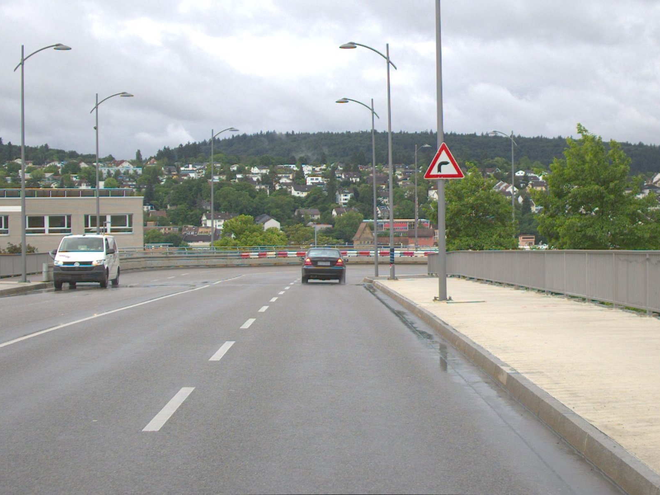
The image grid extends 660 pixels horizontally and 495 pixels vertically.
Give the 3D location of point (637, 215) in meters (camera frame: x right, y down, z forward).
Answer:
(11.39, -1.18, 52.17)

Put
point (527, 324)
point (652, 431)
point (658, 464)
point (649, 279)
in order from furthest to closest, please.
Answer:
point (649, 279)
point (527, 324)
point (652, 431)
point (658, 464)

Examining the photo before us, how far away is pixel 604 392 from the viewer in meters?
11.7

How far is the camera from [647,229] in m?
52.3

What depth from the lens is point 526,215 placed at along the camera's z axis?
209ft

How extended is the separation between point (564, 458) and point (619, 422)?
935mm

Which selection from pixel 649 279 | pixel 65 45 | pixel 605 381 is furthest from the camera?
pixel 65 45

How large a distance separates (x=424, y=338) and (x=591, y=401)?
29.0 feet

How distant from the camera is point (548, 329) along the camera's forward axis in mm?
19100

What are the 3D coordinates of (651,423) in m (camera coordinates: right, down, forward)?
(2.23, 1.21, 9.79)

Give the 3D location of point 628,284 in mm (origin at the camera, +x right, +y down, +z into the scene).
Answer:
(4921, 607, 23282)

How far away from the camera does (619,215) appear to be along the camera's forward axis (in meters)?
52.7

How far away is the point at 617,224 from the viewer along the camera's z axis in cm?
5247

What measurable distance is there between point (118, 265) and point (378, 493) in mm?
43845

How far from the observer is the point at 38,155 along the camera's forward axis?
5164 centimetres

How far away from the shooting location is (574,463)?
8.99 m

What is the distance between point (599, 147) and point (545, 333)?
121ft

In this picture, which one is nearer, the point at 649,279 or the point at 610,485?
the point at 610,485

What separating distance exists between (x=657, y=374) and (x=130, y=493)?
6357 mm

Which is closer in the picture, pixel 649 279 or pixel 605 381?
pixel 605 381

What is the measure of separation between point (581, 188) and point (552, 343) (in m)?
38.1

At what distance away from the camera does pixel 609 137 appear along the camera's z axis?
52856 millimetres

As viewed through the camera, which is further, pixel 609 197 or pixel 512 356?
pixel 609 197
